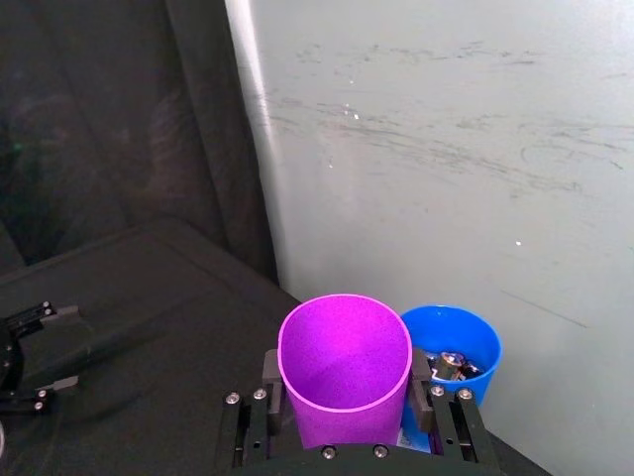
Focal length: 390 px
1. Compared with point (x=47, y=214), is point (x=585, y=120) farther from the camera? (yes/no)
no
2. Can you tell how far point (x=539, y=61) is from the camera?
0.438 m
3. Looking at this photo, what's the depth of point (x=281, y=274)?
1.216 m
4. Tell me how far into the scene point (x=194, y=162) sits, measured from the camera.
0.836 m
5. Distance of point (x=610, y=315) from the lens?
0.483 m
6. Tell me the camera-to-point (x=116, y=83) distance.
0.703 m
